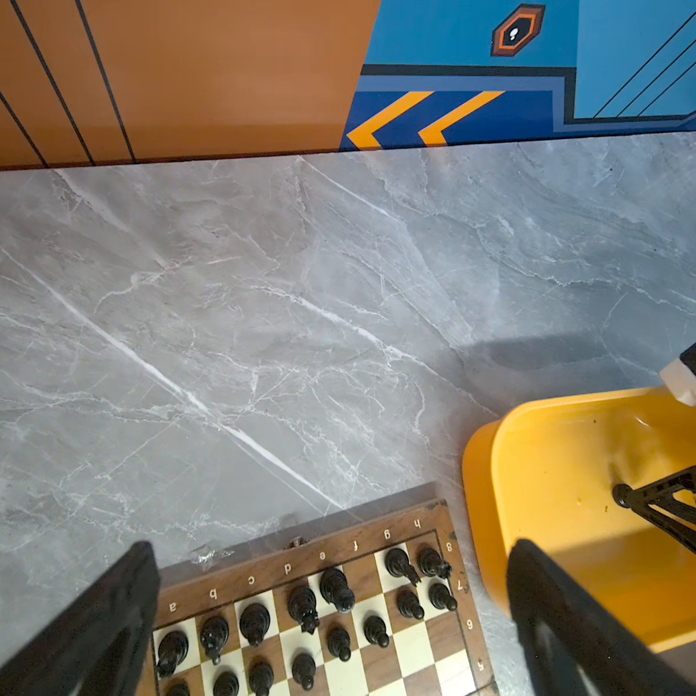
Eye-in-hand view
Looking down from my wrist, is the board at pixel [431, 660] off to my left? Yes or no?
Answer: no
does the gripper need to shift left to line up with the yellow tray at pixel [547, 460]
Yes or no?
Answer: no
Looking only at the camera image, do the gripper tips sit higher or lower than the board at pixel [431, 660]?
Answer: higher
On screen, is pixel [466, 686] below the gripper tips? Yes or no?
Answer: yes
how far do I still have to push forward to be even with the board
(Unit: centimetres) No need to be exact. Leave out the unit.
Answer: 9
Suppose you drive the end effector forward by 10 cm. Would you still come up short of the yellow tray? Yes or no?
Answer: yes
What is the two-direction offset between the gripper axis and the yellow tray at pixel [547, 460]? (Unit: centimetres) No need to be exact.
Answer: right by 20 and down by 16
